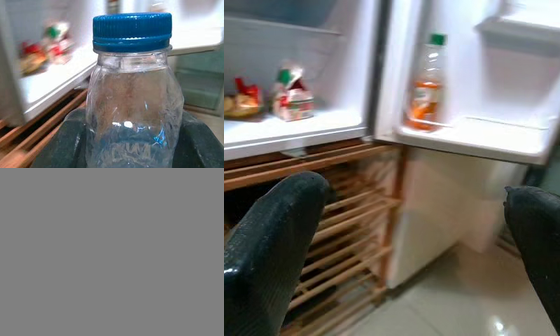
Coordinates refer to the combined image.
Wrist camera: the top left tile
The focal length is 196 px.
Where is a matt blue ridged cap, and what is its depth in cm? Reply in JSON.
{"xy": [132, 30], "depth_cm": 6.4}
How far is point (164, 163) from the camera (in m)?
0.076
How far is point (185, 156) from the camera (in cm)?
7.0
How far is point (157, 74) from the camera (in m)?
0.072
